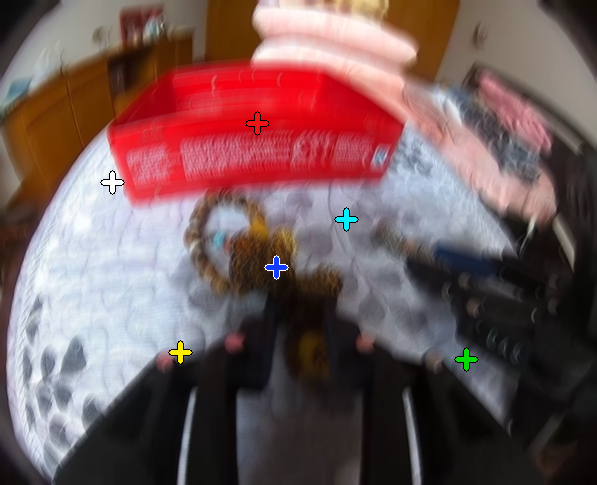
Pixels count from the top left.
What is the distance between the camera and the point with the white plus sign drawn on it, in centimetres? 16.4
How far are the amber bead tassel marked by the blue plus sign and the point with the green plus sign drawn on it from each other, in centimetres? 14.6
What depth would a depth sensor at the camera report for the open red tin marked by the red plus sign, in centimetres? 13.5
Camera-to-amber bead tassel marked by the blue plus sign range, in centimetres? 12.0
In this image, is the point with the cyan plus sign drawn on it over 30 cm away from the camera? no
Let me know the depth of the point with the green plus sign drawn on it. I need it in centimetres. 11.4
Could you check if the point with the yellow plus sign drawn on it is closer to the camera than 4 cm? no
